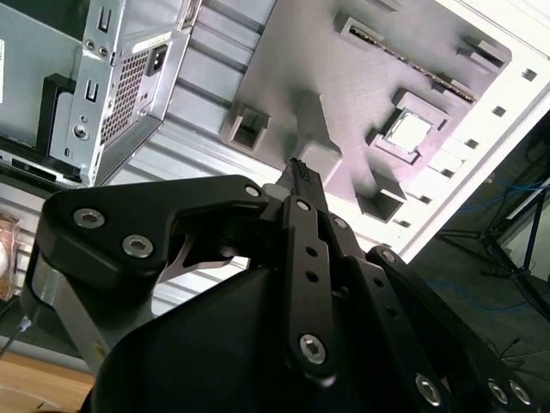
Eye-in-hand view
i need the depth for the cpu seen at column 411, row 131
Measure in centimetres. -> 34.3
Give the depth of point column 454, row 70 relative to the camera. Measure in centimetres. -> 32.3
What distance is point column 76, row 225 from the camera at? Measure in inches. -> 2.9
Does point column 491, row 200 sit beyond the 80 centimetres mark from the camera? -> Yes.
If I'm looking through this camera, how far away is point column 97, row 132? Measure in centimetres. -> 19.4
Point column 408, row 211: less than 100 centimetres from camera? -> Yes.
